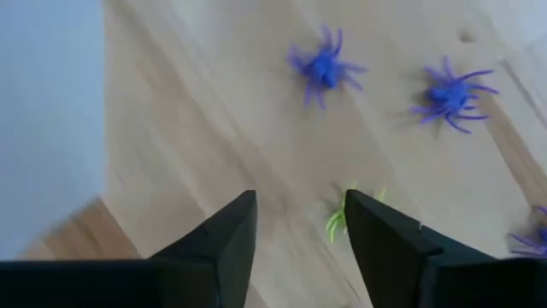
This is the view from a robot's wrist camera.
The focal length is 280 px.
To end up at the small purple spiky plastic spider @ x=532, y=244, should the green spider @ x=337, y=221 be nudged left or right?
Answer: Right.
Quick one: down or up in the image to get the gripper lined up with the small purple spiky plastic spider @ x=532, y=244?
Answer: Down.
Is 1 centimeter of forward travel too little to carry the fingertips to the point where they line up with the green spider @ x=337, y=221?
Answer: Yes.
If the gripper has to get closer to the green spider @ x=337, y=221, which way should it move vertically in the image, down or up?
Answer: Down.
